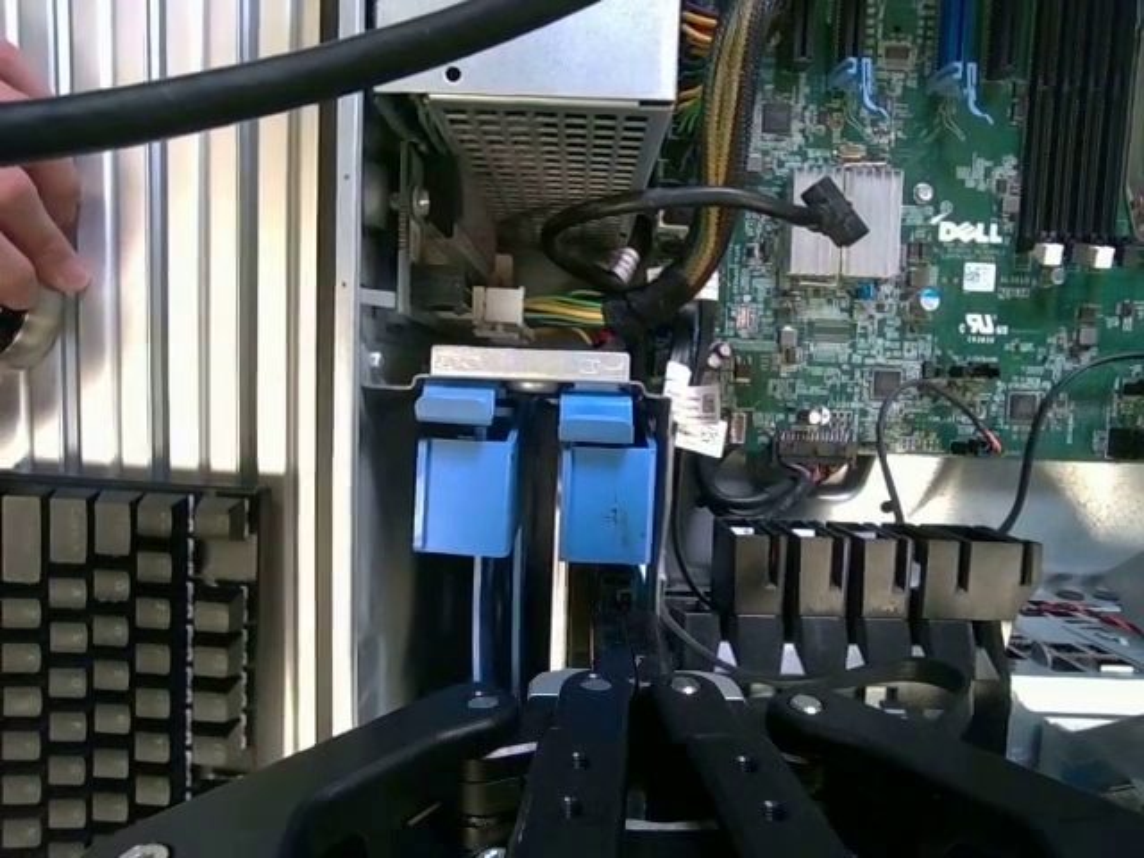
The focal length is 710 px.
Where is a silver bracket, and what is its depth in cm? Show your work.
Pixel: (528, 365)
Edges: (431, 360), (628, 367)
Apparent span = sqrt((628 - 431)**2 + (367 - 360)**2) = 197 px
Actual span ~ 4.4 cm
Distance from the camera = focal length * actual span / apparent span = 710 * 4.4 / 197 = 15.9 cm
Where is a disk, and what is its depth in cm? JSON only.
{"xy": [605, 492], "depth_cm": 15.8}
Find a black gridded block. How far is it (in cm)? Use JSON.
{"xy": [108, 626], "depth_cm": 28.8}
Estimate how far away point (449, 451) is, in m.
0.158
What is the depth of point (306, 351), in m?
0.312
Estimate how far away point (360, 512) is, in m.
0.154
